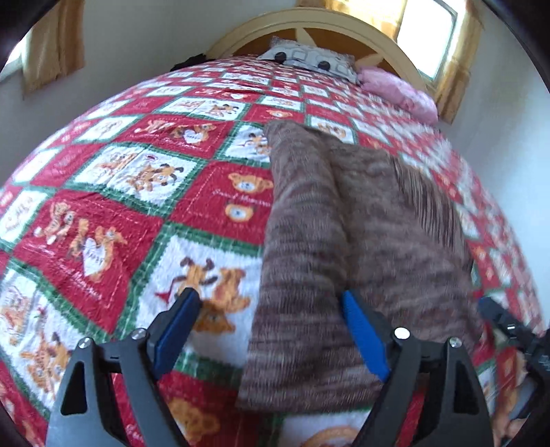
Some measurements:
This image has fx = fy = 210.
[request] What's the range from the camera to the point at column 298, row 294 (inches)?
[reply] Roughly 3.9 in from the viewpoint.
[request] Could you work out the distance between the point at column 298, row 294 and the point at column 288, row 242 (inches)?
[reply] Looks like 1.2 in.
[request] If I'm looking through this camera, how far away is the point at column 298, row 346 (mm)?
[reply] Roughly 87 mm from the viewpoint.
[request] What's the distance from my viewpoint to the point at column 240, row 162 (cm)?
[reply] It's roughly 20.8 cm from the lens.
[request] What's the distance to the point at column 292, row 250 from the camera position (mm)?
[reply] Roughly 110 mm.
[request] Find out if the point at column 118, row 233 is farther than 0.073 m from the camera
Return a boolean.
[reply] True
